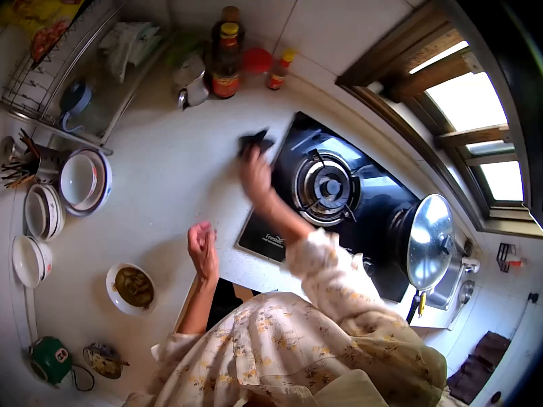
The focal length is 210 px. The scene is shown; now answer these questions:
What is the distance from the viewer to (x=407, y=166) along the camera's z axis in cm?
66.8

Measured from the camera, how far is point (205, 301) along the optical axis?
0.357 metres

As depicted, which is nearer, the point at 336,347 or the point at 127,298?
the point at 336,347

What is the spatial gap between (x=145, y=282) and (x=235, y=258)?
24.9 centimetres

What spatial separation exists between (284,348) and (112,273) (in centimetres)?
47.7

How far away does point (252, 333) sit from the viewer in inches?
9.88

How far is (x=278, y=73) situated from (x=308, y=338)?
559 millimetres

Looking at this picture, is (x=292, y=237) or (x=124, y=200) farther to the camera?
(x=124, y=200)

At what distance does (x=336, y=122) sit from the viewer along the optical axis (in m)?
0.598

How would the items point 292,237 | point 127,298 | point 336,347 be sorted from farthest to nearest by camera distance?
1. point 127,298
2. point 292,237
3. point 336,347

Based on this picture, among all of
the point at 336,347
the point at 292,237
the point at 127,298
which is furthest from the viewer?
the point at 127,298

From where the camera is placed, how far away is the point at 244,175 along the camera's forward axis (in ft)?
1.511

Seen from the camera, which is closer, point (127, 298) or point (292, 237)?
point (292, 237)

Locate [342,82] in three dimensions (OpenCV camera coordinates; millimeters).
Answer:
(190, -311, 457)

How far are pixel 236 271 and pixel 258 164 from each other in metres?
0.282

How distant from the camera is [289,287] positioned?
0.572m

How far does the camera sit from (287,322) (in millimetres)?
262

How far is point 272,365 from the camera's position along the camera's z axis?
0.630 ft

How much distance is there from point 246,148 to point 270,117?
0.123 meters

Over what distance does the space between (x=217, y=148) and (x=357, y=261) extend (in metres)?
0.411

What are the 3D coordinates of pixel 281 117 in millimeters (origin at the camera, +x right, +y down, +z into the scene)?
(33, -240, 556)

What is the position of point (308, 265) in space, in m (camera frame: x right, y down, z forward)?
(0.065, 0.107, 0.352)

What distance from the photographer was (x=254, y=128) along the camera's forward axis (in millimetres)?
535
